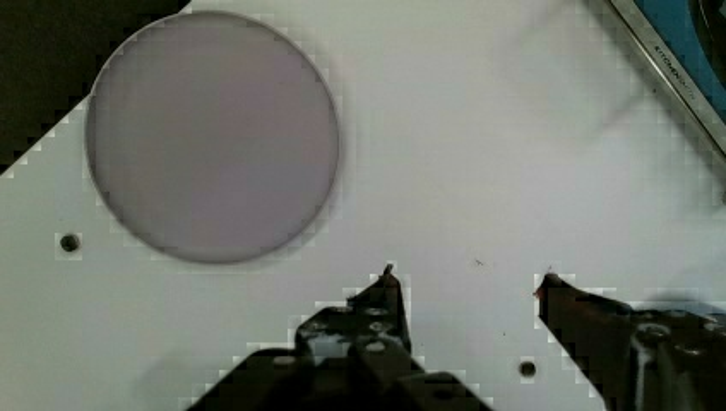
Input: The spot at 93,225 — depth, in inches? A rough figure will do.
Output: approximately 21 inches
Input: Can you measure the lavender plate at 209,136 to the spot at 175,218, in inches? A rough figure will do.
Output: approximately 3 inches
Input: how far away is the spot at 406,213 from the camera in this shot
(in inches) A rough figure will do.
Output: approximately 21 inches
